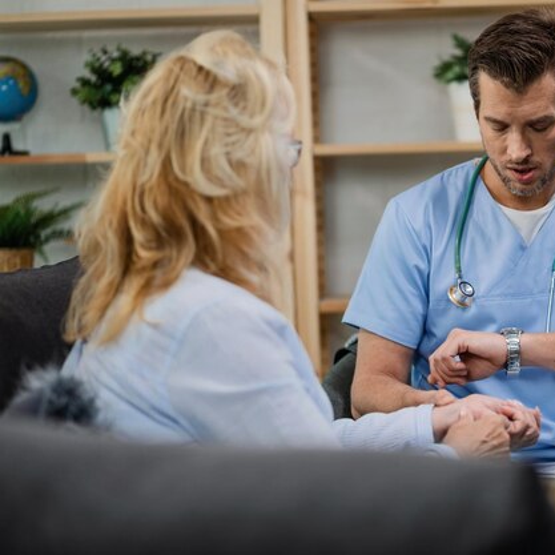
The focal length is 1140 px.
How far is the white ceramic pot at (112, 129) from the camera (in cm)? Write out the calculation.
Opposite edges: (111, 107), (113, 151)
Real size ≈ 12.5 cm
Size in the image = √((113 − 111)² + (151 − 107)²) = 44 px
Distance = focal length × real size ÷ size in the image = 1140 × 12.5 ÷ 44 = 323.9 cm
